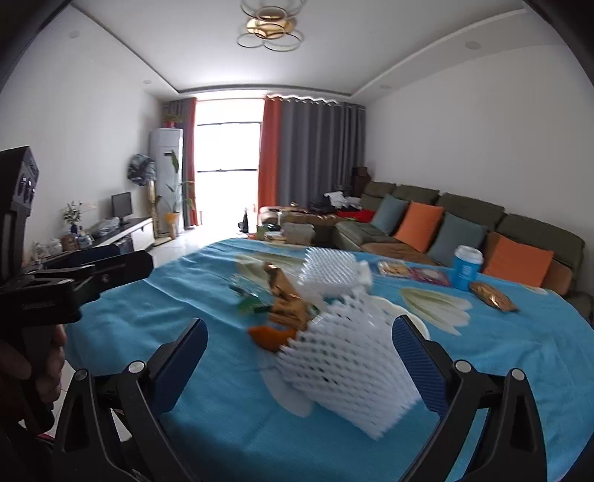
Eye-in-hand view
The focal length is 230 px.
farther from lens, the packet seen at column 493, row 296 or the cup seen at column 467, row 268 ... the cup
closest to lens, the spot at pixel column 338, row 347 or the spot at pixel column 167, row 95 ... the spot at pixel column 338, row 347
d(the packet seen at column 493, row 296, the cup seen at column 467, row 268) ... 7.7 centimeters
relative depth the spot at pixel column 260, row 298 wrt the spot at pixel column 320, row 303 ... 4.8 centimeters
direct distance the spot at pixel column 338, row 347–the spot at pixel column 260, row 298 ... 15.8 centimeters
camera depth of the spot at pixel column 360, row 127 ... 361.4 centimeters
